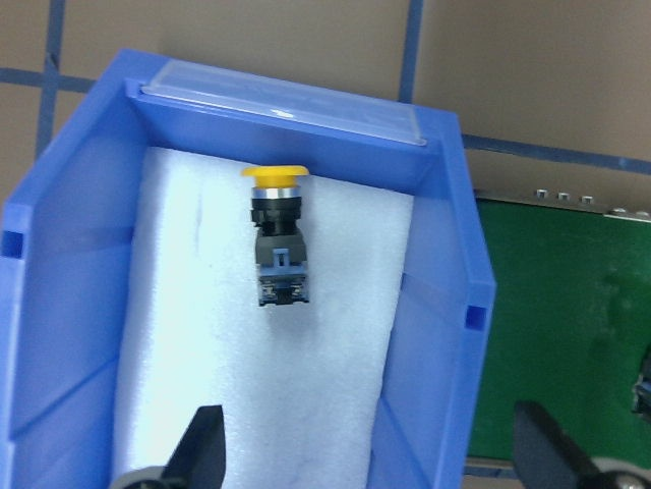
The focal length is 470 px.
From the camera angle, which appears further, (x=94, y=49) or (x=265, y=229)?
(x=94, y=49)

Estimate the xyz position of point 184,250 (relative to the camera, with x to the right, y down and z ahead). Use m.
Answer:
(-0.090, 0.002, 0.296)

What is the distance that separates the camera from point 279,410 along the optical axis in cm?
30.5

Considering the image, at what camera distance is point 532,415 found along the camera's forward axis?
0.437ft

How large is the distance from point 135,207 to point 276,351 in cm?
12.7

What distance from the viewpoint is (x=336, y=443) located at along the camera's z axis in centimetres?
30.8

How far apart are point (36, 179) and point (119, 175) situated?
0.225ft

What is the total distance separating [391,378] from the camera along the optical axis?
292mm

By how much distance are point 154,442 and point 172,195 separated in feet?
0.52

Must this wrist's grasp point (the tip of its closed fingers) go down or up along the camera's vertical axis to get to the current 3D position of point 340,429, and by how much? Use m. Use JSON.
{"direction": "down", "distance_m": 0.062}

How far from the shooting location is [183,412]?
0.30m

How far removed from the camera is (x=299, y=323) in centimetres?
30.4

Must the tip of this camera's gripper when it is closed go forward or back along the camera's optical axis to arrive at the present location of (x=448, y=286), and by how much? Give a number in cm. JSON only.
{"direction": "forward", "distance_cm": 6.4}

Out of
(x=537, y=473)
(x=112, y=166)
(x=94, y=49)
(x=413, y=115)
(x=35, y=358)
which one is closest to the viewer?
(x=537, y=473)

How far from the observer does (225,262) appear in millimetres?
298

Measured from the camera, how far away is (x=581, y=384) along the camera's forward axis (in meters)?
0.28

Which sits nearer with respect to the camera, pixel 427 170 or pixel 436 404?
pixel 436 404

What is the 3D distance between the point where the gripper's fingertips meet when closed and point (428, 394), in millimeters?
77

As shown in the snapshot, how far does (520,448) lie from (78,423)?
22.9 centimetres

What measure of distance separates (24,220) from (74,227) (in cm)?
3.7

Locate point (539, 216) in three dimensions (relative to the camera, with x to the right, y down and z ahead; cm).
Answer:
(12.2, -1.7, 27.2)

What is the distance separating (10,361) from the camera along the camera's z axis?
0.633 ft

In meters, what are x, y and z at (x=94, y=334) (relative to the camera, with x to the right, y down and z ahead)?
(-0.130, 0.049, 0.263)

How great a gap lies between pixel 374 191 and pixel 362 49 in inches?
4.11

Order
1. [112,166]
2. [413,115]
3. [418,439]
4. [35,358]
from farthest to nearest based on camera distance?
1. [413,115]
2. [112,166]
3. [418,439]
4. [35,358]

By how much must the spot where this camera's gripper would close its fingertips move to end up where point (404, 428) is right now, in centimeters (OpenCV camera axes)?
(2.8, 4.0, 9.3)

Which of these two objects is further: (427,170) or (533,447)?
(427,170)
